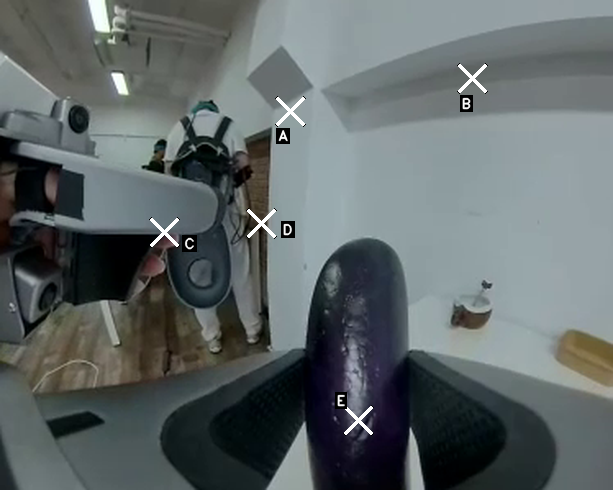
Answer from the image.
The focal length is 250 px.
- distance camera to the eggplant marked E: 86 millimetres
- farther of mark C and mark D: Mark D
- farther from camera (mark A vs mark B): Mark A
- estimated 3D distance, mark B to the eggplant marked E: 878 millimetres
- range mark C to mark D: 2150 millimetres
